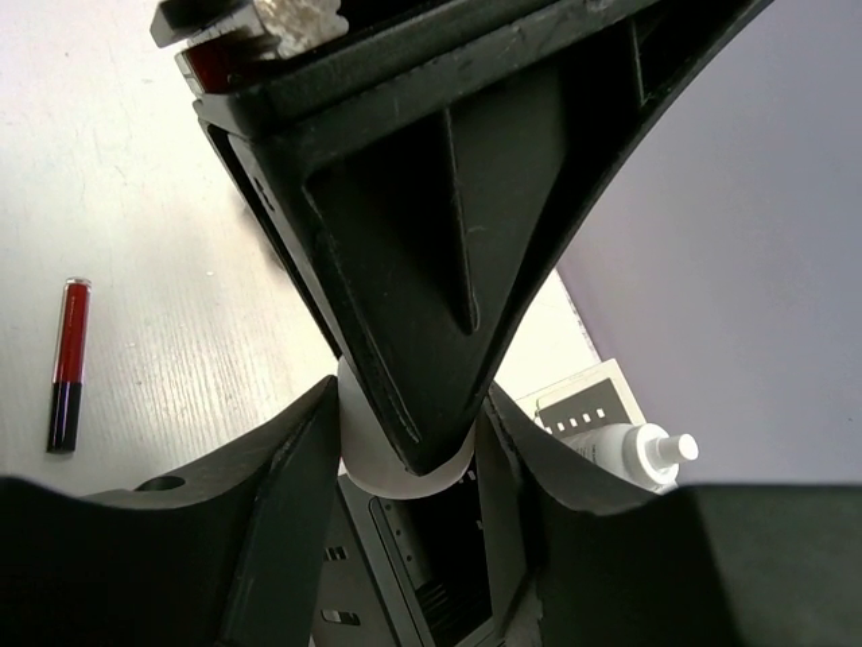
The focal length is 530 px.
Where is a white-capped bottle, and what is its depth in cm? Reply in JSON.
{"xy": [641, 454], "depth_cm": 28.3}
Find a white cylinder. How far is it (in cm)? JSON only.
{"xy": [375, 468], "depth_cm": 12.4}
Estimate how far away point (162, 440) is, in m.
0.314
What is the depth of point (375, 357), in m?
0.090
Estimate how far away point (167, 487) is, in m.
0.073
